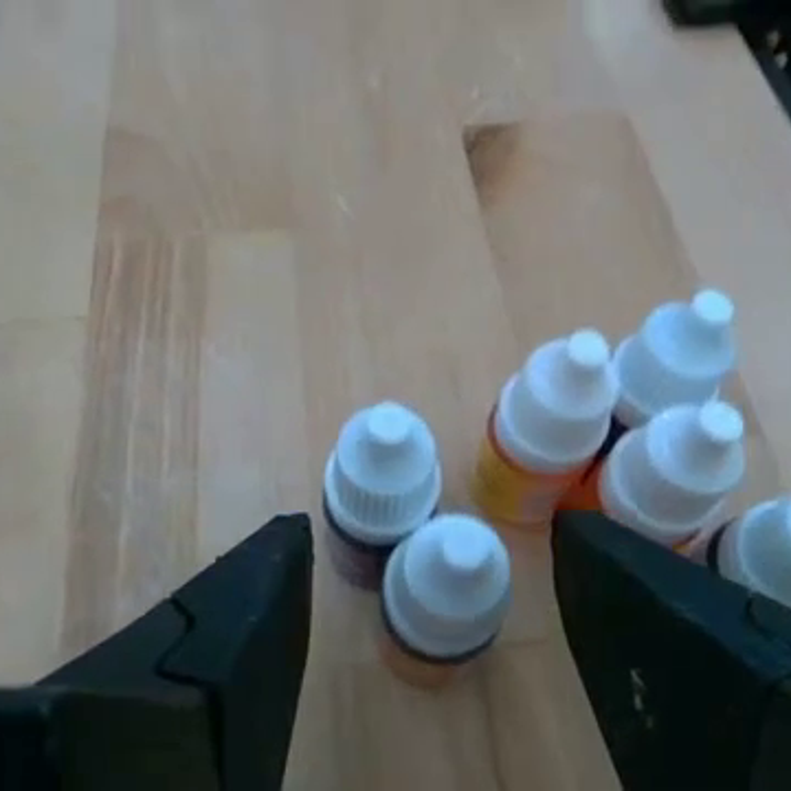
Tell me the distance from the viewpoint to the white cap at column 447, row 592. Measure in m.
That's 0.090m.
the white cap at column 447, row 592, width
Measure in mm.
Probably around 17mm.
